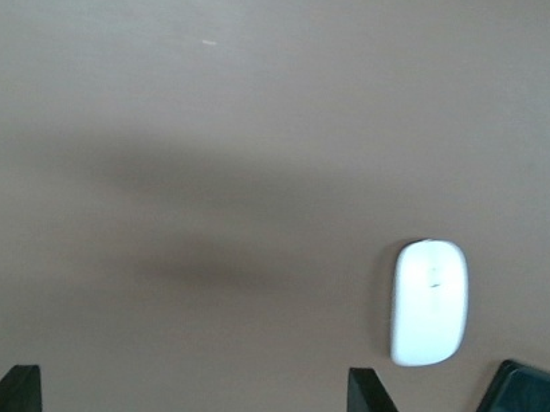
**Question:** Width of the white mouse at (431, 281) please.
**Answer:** 6.2 cm

